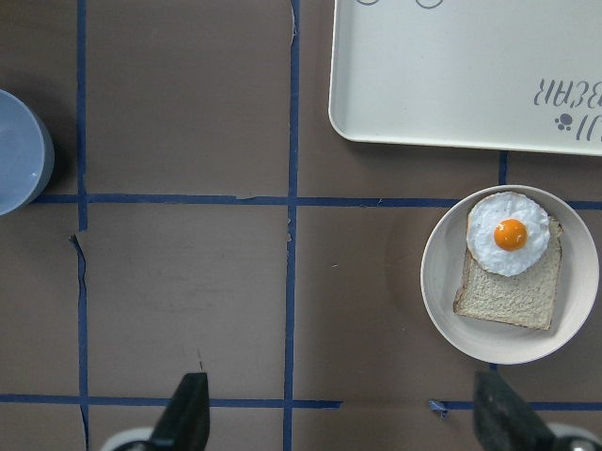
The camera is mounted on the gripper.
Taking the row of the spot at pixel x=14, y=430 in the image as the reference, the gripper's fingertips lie above it.
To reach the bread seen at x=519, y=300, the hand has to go right.
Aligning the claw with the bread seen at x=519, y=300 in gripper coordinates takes 0.231 m to the right and 0.060 m down.
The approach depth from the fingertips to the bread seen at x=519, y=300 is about 0.326 m.
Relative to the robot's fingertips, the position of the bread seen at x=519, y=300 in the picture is higher.
